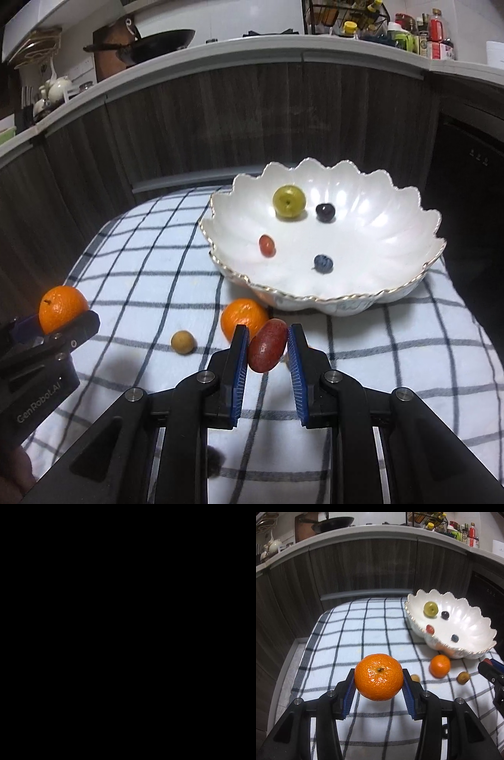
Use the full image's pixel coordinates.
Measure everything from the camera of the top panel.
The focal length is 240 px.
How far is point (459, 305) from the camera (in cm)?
21.0
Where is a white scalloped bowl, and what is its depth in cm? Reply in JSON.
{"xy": [381, 232], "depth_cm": 30.6}
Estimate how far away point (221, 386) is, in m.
0.073
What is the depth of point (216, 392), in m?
0.071
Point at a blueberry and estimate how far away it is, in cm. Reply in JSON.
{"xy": [323, 262], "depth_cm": 25.9}
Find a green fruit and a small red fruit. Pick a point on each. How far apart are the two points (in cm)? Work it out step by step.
Green fruit: pixel (289, 201), depth: about 32.5 cm
Small red fruit: pixel (267, 245), depth: about 28.9 cm
Difference in the image plane: about 7.1 cm
Depth difference = 32.5 - 28.9 = 3.6 cm
Straight-line distance = sqrt(difference in the image plane^2 + depth difference^2) = sqrt(7.1^2 + 3.6^2) = 8.0 cm
